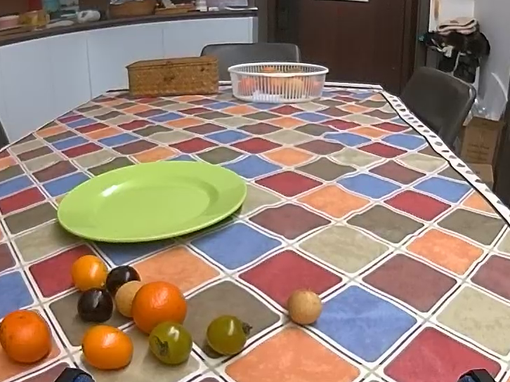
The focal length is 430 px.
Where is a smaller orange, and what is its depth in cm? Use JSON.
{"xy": [107, 349], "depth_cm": 26.3}
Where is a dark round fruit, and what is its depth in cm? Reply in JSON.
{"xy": [95, 305], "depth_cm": 30.9}
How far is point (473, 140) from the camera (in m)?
2.00
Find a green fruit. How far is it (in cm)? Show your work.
Position in the image: (169, 340)
Endpoints: (155, 327), (186, 359)
Size in pixels = √((186 - 155)² + (359 - 327)²) = 45 px
True size ≈ 3.0 cm
Depth = focal length · true size / size in pixels = 430 · 3.0 / 45 = 28.7 cm
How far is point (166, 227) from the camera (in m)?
0.44
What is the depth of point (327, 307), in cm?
33.7
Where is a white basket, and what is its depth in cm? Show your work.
Position in the image: (263, 83)
Endpoints: (231, 82), (324, 82)
Size in pixels = 324 - 231 = 93 px
True size ≈ 23.0 cm
Depth = focal length · true size / size in pixels = 430 · 23.0 / 93 = 106.3 cm
